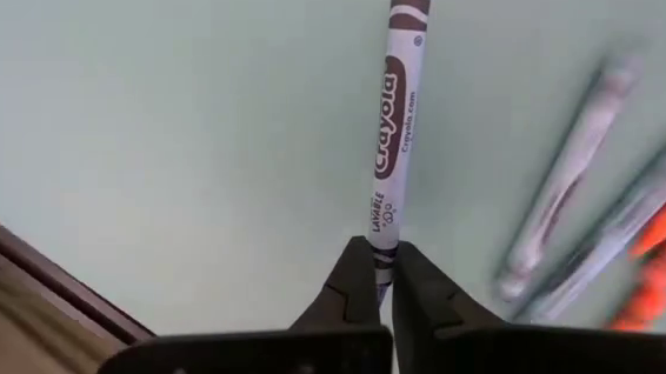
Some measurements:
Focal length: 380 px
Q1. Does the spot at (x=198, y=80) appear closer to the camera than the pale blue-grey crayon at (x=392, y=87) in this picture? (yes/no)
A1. No

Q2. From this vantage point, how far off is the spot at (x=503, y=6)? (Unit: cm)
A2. 9.0 centimetres

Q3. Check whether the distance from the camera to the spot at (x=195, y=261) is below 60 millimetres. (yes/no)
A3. No

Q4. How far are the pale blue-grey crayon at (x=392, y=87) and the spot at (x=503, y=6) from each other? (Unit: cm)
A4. 3.6 centimetres

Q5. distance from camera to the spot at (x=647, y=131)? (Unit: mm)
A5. 91 millimetres

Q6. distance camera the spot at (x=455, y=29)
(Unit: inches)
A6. 3.7 inches

